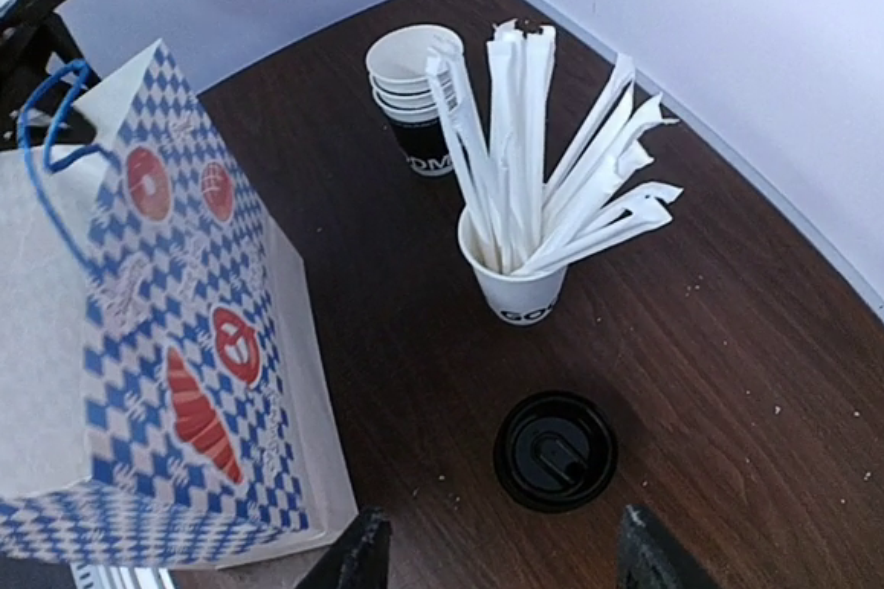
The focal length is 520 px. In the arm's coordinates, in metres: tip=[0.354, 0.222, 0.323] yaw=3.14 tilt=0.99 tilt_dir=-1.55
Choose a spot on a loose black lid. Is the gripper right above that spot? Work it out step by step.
Loose black lid: pixel (554, 450)
Going straight down, the gripper lands at: (524, 547)
Offset right in the picture ≈ 0.024 m
Offset up in the picture ≈ 0.072 m
Picture right, in the arm's axes = (cos(yaw), sin(yaw)) = (cos(3.14), sin(3.14)) = (-1.000, 0.002)
Picture up, in the arm's axes = (-sin(yaw), cos(yaw)) = (-0.002, -1.000)
Move = offset right · picture right + offset up · picture up = 0.024 · (-1.000, 0.002) + 0.072 · (-0.002, -1.000) = (-0.024, -0.072) m
Target = tip + move = (0.354, 0.222) + (-0.024, -0.072) = (0.330, 0.150) m
Length of the move = √((-0.024)² + (-0.072)²) = 0.076 m
Lined up (within 0.02 m)? 0.076 ≥ 0.02, so no
